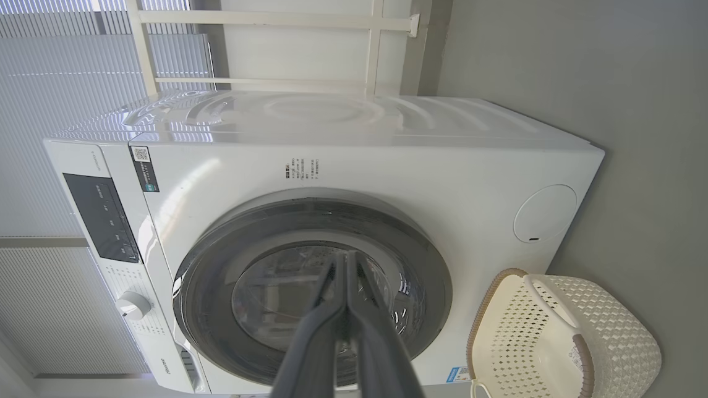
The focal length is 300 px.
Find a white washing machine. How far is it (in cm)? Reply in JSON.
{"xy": [230, 185], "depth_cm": 40.2}
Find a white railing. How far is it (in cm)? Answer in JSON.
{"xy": [374, 22], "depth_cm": 95.4}
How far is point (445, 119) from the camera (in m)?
0.523
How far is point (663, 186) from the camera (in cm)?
35.7
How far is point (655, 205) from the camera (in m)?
0.368
